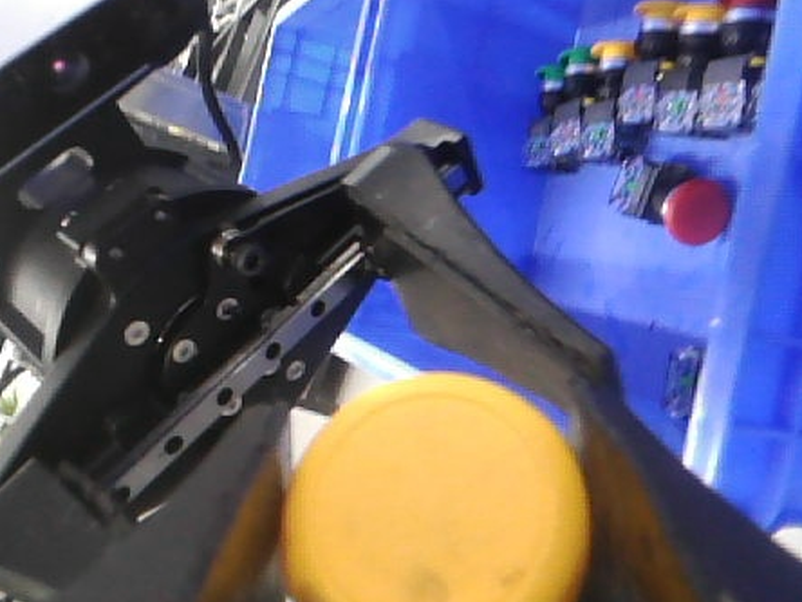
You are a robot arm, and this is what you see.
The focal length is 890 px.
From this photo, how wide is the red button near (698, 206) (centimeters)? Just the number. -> 3.7
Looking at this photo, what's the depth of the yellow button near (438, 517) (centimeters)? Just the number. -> 10.5
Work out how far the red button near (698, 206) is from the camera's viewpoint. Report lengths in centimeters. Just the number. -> 49.1
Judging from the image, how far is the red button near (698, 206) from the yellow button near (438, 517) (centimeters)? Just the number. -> 41.8
